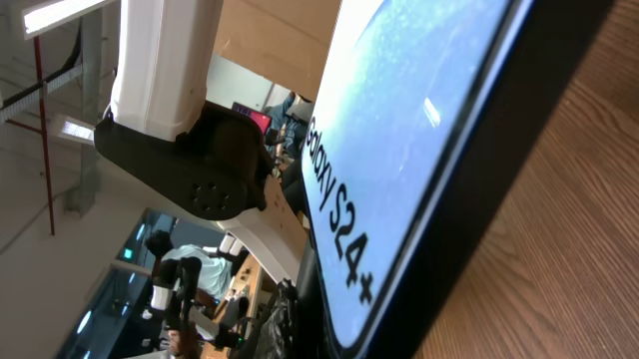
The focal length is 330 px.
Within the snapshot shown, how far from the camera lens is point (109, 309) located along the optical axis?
3741 millimetres

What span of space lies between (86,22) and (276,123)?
2031 millimetres

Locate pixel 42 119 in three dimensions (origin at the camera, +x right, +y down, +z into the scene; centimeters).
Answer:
(-272.6, -58.5, 318.9)

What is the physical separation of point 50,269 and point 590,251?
15.423 ft

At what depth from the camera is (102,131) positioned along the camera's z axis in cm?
24.1

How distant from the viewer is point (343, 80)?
0.074 m

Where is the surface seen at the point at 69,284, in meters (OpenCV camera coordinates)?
(-2.789, 1.206, 3.619)

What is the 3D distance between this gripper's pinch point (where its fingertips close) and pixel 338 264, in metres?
0.048

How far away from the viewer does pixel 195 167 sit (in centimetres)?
25.0

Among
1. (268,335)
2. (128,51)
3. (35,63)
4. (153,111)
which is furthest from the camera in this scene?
(35,63)

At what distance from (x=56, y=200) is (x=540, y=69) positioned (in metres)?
5.000

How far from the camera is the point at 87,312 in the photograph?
3624 millimetres

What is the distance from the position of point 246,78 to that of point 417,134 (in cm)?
412.9

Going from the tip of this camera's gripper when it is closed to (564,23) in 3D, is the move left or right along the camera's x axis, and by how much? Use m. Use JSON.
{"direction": "right", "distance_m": 0.021}

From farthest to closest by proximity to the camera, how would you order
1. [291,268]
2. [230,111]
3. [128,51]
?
1. [291,268]
2. [230,111]
3. [128,51]

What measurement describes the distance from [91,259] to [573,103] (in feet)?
15.390

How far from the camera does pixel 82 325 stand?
3548mm

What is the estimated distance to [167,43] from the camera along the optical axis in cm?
20.7

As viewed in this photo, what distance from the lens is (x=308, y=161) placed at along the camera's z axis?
0.093 m

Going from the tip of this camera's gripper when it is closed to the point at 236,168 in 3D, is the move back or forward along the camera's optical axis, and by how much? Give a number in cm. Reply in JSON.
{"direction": "forward", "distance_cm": 16.8}

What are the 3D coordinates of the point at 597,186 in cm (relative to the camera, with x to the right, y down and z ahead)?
(26.9, 0.9, 30.8)

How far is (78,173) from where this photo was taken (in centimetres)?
396.9

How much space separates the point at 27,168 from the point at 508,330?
4342 mm

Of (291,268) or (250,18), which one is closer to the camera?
(291,268)

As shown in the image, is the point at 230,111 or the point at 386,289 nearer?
the point at 386,289

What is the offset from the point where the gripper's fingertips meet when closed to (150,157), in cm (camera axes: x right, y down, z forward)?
(-12.7, -5.1, 15.1)

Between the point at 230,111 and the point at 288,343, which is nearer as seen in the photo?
the point at 288,343
